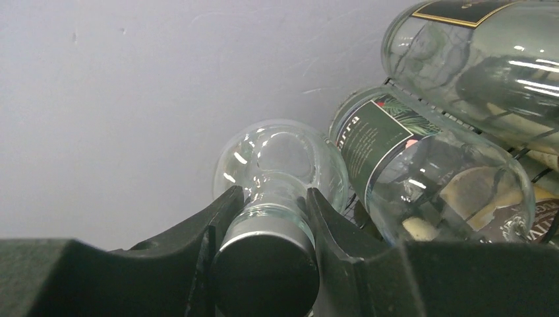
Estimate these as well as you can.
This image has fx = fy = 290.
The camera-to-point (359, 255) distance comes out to 6.5 cm.
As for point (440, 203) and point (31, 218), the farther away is point (31, 218).
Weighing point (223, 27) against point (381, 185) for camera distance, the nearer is point (381, 185).
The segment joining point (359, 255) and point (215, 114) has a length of 35.7 cm.
